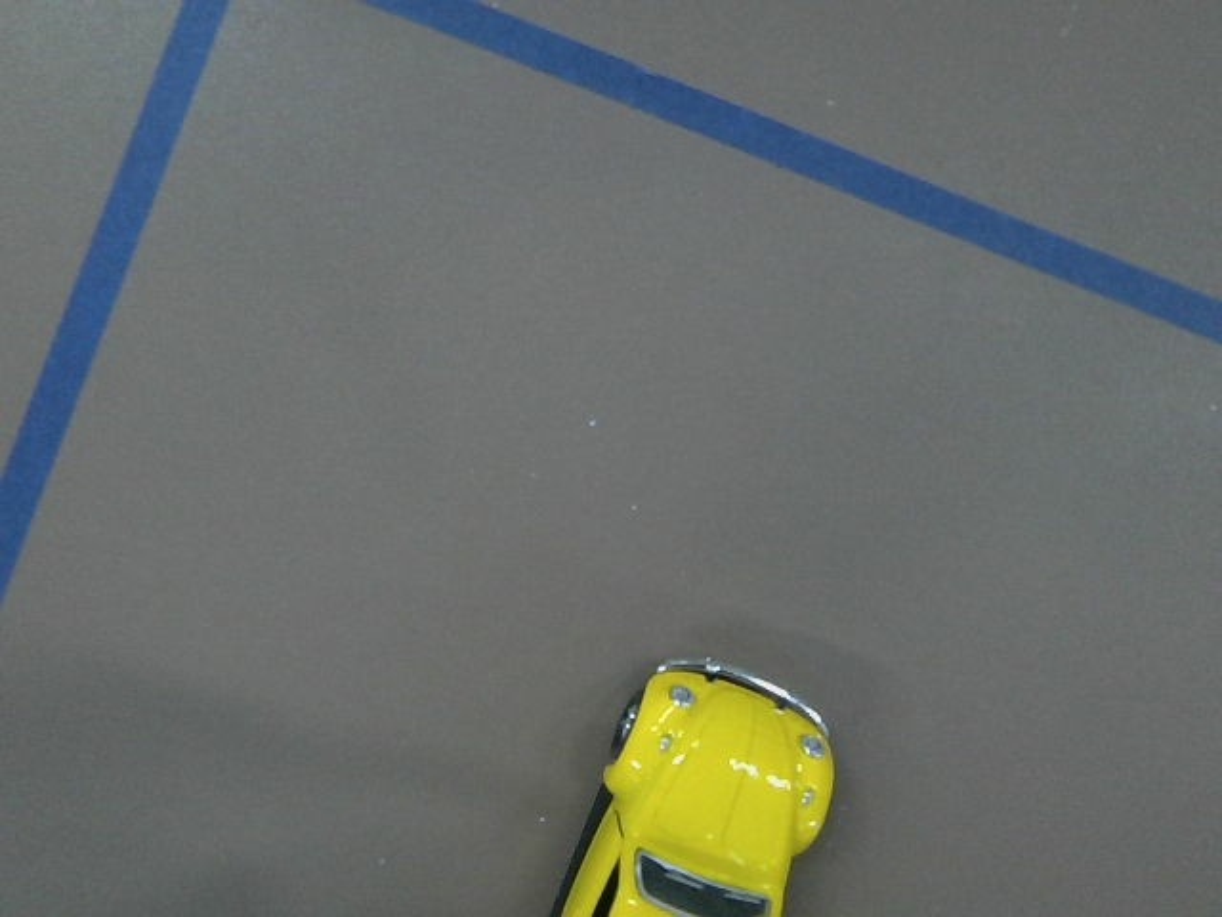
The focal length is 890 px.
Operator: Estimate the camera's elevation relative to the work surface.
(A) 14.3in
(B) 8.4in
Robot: (B)
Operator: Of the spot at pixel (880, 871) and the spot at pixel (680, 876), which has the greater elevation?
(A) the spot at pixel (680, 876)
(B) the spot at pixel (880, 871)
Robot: (A)
